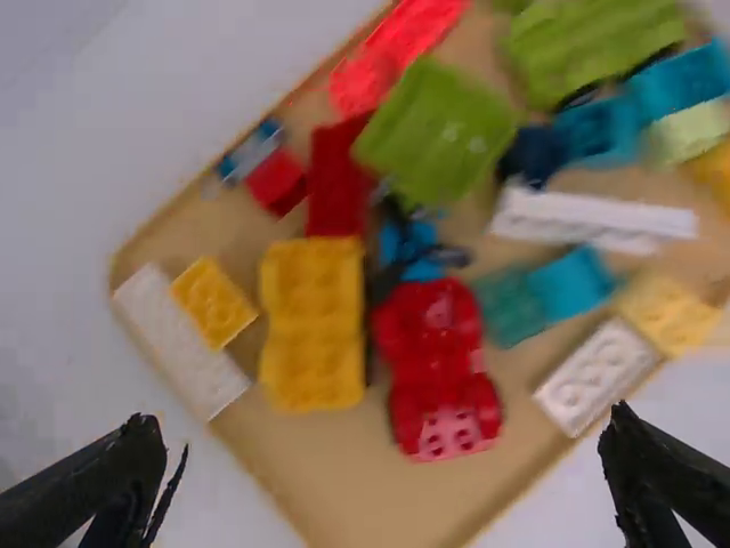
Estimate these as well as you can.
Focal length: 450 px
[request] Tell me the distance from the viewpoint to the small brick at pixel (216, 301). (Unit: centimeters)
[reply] The depth is 26.2cm.
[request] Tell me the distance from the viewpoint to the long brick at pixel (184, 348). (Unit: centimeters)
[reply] The depth is 26.9cm.
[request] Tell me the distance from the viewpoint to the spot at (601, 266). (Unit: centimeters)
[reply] The depth is 24.7cm.
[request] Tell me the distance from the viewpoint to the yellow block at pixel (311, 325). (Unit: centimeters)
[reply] The depth is 24.5cm.
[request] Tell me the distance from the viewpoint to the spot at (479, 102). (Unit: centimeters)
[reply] The depth is 23.2cm.
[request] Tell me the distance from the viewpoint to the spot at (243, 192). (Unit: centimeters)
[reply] The depth is 28.6cm.
